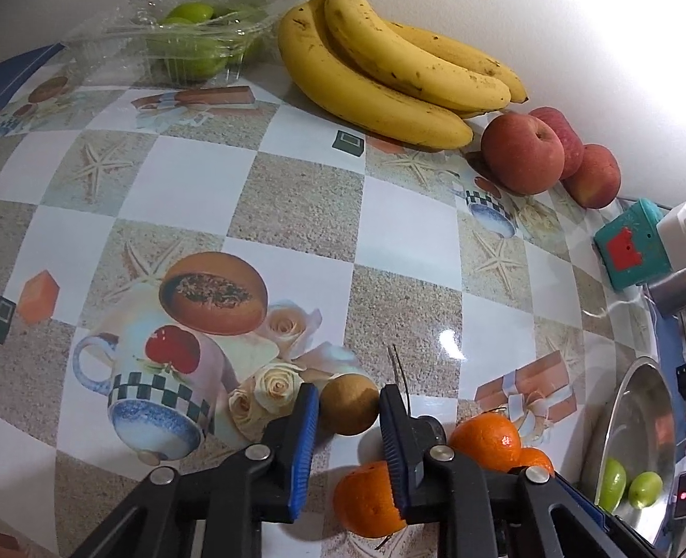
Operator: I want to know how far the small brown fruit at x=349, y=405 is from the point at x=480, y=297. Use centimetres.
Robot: About 11.2 cm
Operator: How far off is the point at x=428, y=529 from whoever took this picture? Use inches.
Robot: About 4.8 in
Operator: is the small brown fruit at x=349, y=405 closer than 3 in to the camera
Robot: No
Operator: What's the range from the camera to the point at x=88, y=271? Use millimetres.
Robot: About 124 mm
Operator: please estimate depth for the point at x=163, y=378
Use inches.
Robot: About 4.7 in
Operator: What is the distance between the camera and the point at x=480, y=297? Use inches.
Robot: About 7.2 in
